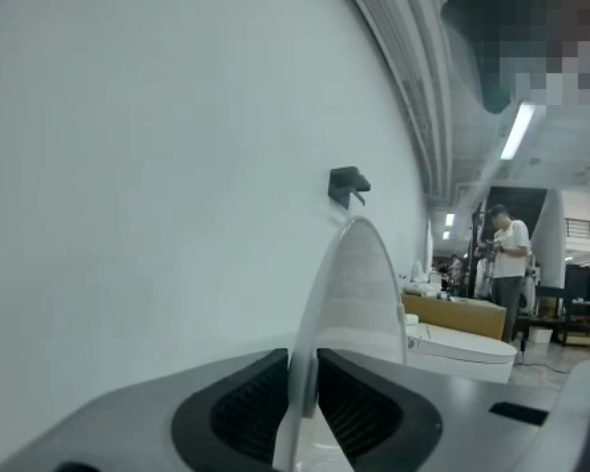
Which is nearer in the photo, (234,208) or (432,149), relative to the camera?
(234,208)

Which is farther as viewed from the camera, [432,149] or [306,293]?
[432,149]

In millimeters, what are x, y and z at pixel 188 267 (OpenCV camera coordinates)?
(-185, 53, 321)

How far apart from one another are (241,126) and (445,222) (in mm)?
5889

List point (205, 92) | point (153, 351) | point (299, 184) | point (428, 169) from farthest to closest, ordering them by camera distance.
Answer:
point (428, 169) → point (299, 184) → point (205, 92) → point (153, 351)

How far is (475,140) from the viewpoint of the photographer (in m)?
2.216

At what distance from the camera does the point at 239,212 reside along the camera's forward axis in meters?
0.408

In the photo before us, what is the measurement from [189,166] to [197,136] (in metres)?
0.062

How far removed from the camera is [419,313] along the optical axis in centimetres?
110.0

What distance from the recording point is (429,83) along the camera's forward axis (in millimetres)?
1407

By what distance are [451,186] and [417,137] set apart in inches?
73.85

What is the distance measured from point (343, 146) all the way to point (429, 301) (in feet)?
3.491

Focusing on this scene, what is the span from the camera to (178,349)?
0.954 ft

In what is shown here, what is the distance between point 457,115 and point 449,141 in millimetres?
398

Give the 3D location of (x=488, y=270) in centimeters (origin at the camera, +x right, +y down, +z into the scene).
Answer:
(413.6, 66.4, 323.6)

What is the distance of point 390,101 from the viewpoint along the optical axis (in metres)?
1.512

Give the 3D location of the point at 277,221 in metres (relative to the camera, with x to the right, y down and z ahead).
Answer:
(-0.044, -0.036, 0.493)

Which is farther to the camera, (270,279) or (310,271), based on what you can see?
(310,271)

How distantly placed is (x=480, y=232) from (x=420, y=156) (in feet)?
9.791

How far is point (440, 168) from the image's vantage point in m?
2.708

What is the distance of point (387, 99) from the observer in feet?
4.694

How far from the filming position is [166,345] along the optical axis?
10.89 inches

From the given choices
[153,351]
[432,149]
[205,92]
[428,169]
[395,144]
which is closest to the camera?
[153,351]
